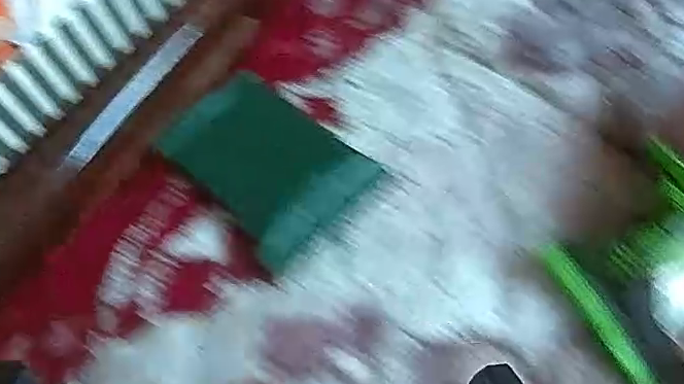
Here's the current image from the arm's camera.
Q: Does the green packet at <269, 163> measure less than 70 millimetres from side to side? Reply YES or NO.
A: YES.
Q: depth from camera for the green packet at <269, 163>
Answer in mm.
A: 235
